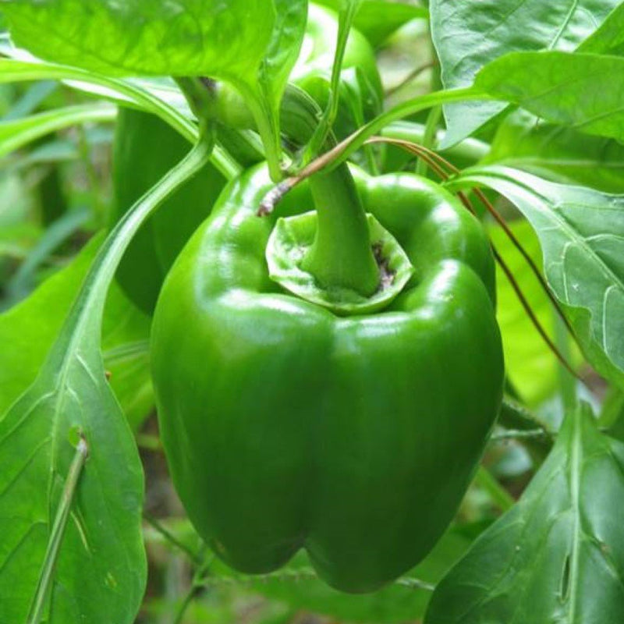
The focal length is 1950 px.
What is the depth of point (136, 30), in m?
0.414
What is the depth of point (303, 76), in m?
0.534
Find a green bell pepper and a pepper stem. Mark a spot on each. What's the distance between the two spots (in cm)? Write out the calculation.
Green bell pepper: at (329, 378), depth: about 45.3 cm
Pepper stem: at (340, 236), depth: about 46.7 cm
Offset across the image: about 3.4 cm
Depth offset = 46.7 - 45.3 = 1.4 cm
Straight-line distance = sqrt(offset across the image^2 + depth offset^2) = sqrt(3.4^2 + 1.4^2) = 3.7 cm
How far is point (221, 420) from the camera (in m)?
0.456
